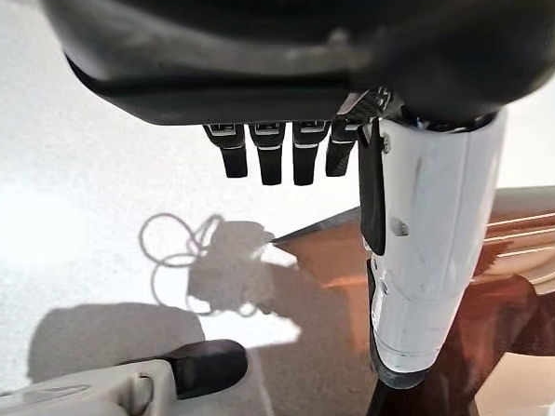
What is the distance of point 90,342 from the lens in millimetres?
398

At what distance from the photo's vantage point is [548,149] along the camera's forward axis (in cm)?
77.8

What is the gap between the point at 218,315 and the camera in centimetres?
44.1

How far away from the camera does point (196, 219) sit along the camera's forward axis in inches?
19.16

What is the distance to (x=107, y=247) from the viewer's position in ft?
1.452

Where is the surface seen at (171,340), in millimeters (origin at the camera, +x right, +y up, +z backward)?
(-144, -180, -418)

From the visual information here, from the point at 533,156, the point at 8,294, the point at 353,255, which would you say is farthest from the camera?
the point at 533,156

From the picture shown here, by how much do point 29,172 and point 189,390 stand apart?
1.279 ft

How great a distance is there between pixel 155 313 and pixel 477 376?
0.528 m

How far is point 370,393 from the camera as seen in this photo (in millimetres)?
451

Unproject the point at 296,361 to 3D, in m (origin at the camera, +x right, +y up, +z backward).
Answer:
(0.028, -0.224, -0.443)

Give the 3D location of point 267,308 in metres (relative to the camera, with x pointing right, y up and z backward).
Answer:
(-0.015, -0.152, -0.460)

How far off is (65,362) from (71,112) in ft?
1.246

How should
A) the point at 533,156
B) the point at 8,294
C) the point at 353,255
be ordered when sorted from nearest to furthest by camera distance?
the point at 8,294 < the point at 353,255 < the point at 533,156

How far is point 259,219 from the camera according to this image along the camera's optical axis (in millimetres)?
512

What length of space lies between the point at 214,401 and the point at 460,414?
396 millimetres

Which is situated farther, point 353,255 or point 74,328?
point 353,255

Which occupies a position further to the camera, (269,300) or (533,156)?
(533,156)

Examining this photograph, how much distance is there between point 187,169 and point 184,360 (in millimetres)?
291

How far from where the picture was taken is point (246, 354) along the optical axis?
16.97 inches

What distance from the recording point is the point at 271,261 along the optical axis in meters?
0.489

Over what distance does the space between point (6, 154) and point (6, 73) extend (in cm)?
15.7

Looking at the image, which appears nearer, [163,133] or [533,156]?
[163,133]
